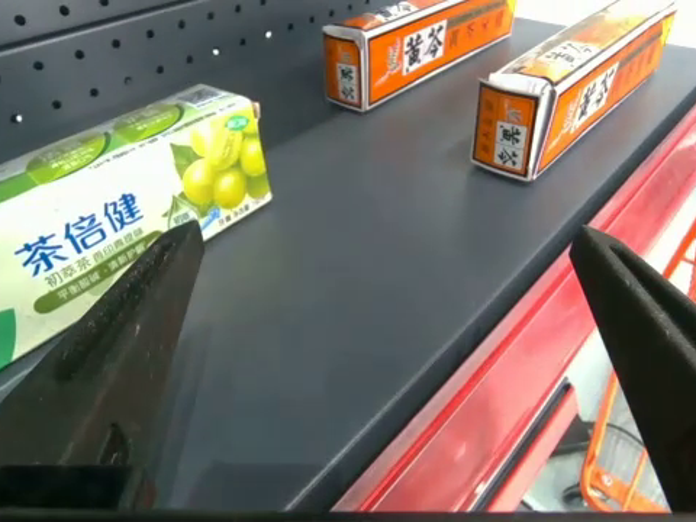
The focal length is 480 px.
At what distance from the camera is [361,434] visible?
0.564 ft

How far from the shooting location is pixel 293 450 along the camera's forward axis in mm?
168

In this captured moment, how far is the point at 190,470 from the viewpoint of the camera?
16.4 centimetres

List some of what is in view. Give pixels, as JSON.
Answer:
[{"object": "shelf", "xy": [364, 247]}]

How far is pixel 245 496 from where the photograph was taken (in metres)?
0.157

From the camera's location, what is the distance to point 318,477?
161 millimetres

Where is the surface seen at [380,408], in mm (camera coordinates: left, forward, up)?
(-12, 178, -55)

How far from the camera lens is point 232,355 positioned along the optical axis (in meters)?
0.198

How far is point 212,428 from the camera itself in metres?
0.175

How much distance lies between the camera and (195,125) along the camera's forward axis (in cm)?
21.7

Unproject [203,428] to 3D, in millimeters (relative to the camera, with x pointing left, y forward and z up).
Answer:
(54, 175, -62)
